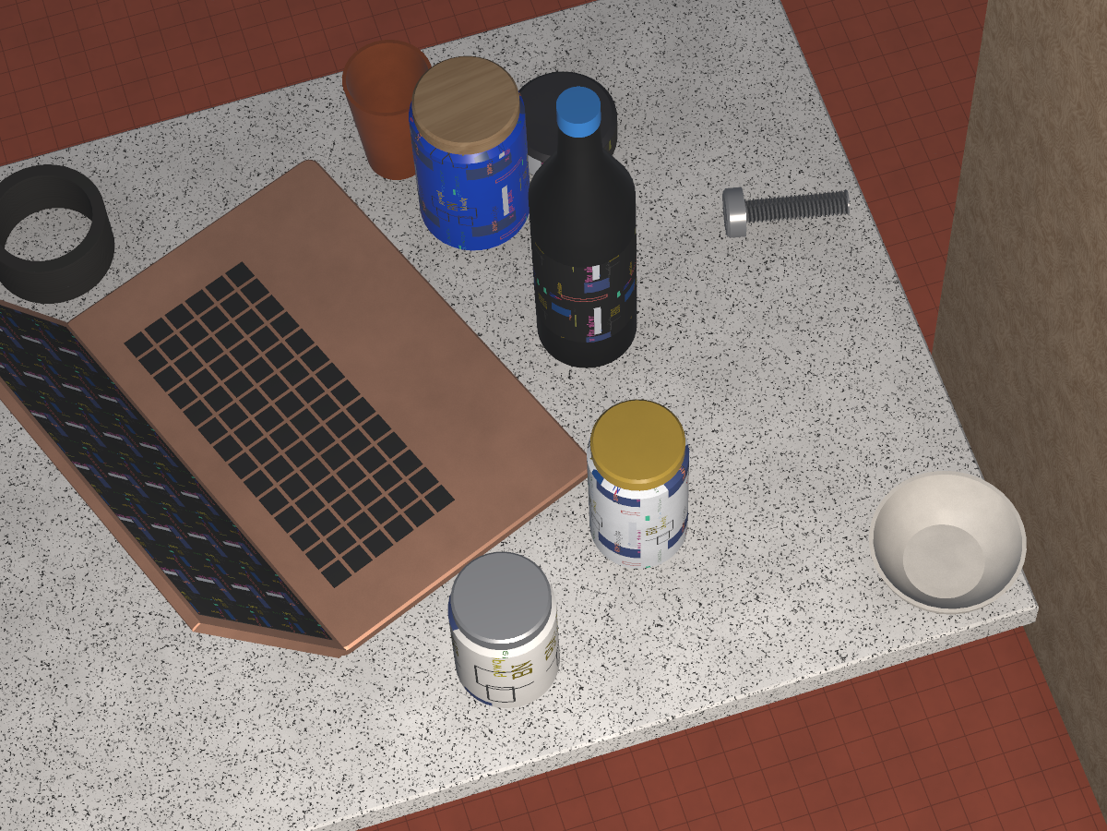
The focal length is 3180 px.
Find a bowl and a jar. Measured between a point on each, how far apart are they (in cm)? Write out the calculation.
Bowl: pixel (947, 542), depth ~ 230.8 cm
Jar: pixel (637, 484), depth ~ 218.9 cm
Difference in the image plane ~ 23.3 cm
Depth difference = 230.8 - 218.9 = 11.9 cm
Straight-line distance = sqrt(difference in the image plane**2 + depth difference**2) = sqrt(23.3**2 + 11.9**2) = 26.2 cm
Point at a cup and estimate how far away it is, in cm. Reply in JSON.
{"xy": [385, 102], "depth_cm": 245.9}
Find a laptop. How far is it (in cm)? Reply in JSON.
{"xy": [287, 423], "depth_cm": 236.0}
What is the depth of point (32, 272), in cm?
238.6
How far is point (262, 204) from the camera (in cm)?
244.9
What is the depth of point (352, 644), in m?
2.277
